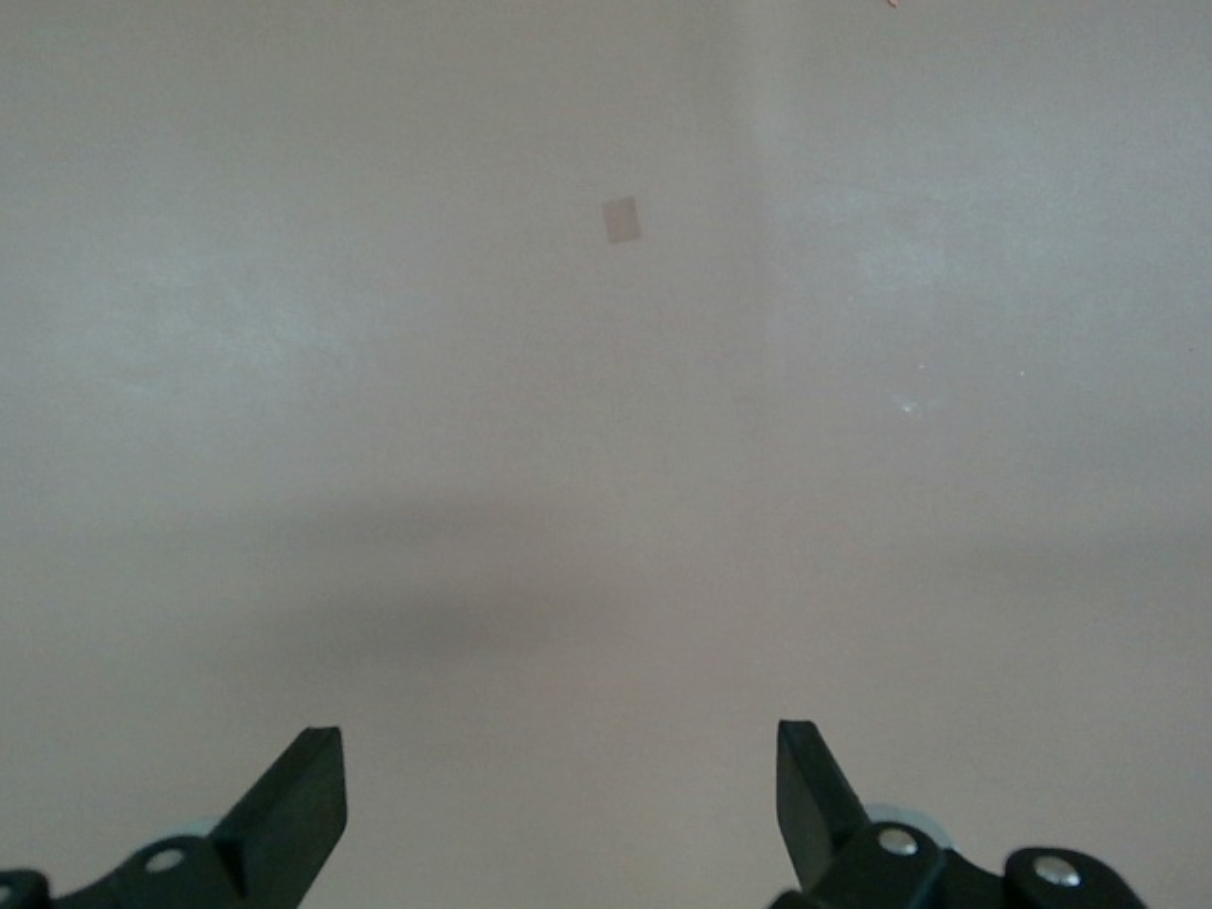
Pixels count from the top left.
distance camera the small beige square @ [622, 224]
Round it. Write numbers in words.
Fifty-two centimetres

